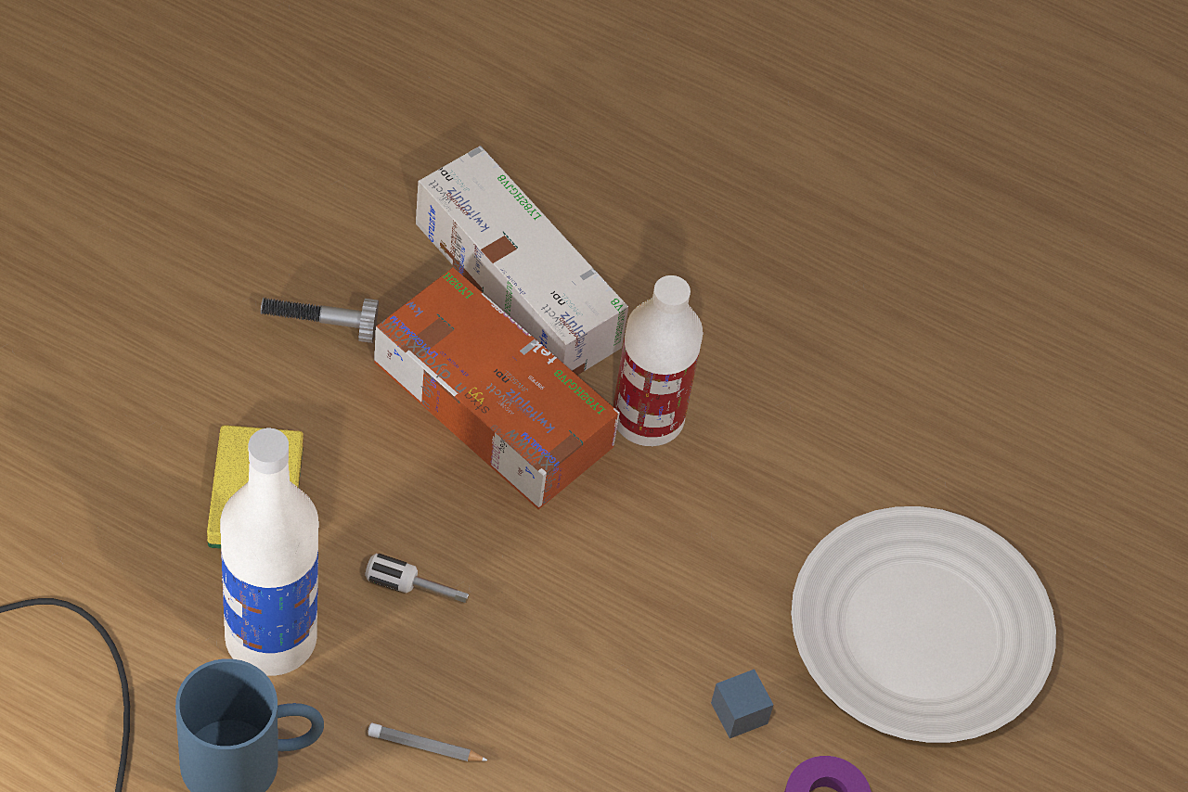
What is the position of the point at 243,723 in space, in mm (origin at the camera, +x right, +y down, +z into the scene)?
(-284, 266, 2417)

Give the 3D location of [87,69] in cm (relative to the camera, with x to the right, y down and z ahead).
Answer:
(-47.0, -30.4, 276.7)

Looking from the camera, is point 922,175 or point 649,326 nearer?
point 649,326

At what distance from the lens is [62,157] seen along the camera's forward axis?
2711 mm

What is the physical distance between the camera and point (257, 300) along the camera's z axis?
264.5 centimetres

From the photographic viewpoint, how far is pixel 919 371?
8.742 ft

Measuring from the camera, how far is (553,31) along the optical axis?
2840 mm

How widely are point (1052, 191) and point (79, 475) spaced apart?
36.97 inches

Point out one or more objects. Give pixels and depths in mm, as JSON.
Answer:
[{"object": "plate", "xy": [923, 624], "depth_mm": 2521}, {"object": "box", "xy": [496, 388], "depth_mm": 2547}]

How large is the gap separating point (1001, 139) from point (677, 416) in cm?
47.4

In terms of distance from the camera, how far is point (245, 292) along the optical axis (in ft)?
8.689

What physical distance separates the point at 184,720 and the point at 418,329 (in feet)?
1.369

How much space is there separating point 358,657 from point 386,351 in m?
0.283

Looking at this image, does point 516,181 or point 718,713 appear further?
point 516,181

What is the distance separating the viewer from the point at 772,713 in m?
2.468

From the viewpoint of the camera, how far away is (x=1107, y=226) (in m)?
2.770

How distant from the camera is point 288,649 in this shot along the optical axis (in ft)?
7.926
